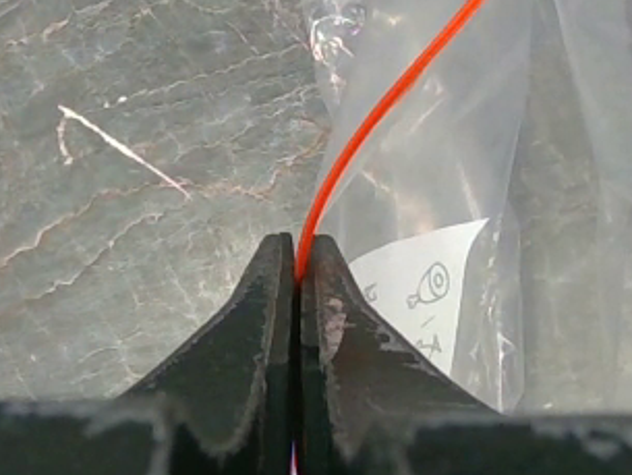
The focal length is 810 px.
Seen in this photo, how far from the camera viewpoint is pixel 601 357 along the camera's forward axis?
0.315 metres

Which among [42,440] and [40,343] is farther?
[40,343]

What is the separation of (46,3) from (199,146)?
91 mm

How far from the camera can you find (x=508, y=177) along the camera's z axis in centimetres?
31.4

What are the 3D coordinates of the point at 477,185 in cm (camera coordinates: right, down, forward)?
(6.3, -2.1, 31.6)

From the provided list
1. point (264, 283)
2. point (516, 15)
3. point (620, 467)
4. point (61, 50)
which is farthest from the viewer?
point (61, 50)

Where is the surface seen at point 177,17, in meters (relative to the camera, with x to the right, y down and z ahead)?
(-0.057, -0.091, 0.327)

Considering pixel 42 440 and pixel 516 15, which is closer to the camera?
pixel 42 440

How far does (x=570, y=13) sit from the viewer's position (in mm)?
306

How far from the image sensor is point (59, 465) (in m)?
0.033

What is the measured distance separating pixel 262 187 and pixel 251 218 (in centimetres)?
1.3

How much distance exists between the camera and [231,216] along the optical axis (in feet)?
1.083

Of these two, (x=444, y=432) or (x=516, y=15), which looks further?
(x=516, y=15)

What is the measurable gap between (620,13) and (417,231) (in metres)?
0.115

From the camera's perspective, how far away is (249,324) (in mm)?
102

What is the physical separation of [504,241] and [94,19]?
0.627 ft

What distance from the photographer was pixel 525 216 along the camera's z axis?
0.315m

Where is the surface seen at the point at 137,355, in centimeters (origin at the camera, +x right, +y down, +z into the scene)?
(-7.3, 4.8, 34.0)

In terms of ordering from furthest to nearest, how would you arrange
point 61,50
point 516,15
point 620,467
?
point 61,50
point 516,15
point 620,467

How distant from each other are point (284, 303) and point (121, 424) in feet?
0.257

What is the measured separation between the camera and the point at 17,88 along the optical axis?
0.338 meters

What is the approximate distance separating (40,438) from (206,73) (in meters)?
0.304

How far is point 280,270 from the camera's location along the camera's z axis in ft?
0.409
